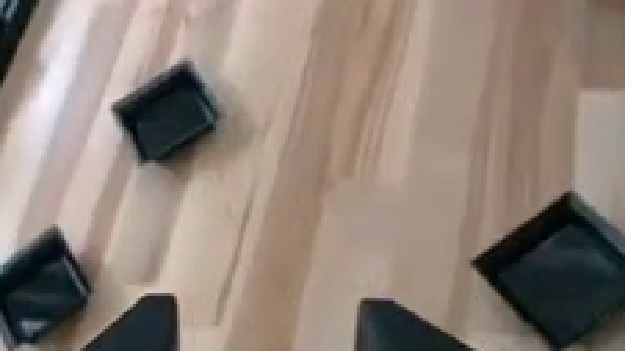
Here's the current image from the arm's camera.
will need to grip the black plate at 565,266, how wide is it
Close to 2.4 inches.
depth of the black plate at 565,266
About 16.8 inches from the camera.
